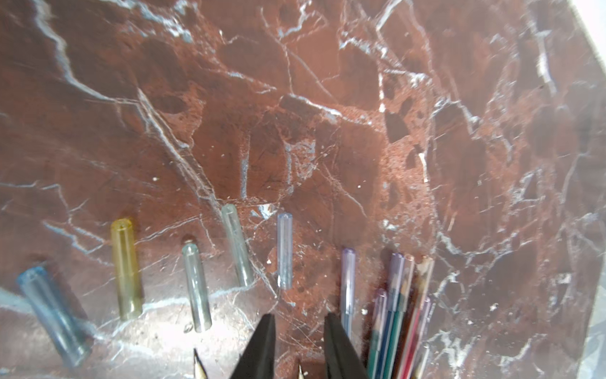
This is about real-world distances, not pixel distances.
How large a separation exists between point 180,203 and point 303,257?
89 millimetres

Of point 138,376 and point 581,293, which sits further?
point 581,293

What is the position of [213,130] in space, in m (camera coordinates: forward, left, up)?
(0.138, 0.052, 0.032)

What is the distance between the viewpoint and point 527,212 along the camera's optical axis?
328mm

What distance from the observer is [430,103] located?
0.723 feet

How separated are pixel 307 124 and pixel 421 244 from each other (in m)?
0.157

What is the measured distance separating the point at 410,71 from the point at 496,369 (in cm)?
38.0

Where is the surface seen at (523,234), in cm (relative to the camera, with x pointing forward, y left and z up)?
(32.8, -29.5, -5.6)

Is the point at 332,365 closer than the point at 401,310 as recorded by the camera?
Yes

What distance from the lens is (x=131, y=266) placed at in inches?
4.80

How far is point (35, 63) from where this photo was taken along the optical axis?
0.103 metres

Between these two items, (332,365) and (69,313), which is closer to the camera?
(332,365)

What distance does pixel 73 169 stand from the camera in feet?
0.366

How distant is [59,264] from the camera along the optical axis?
0.112 metres

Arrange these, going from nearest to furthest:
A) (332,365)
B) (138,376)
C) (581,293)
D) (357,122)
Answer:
(332,365) → (138,376) → (357,122) → (581,293)

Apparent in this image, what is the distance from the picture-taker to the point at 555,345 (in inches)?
16.59

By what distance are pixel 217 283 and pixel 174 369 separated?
0.167ft

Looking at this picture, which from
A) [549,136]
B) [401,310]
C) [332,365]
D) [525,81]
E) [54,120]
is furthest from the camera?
[549,136]

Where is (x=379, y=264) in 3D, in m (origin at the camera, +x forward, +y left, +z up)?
(0.209, -0.065, -0.061)

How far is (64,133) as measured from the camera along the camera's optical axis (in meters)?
0.109

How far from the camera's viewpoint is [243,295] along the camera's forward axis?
156mm

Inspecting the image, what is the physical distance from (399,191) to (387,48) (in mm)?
109

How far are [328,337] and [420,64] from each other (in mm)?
217
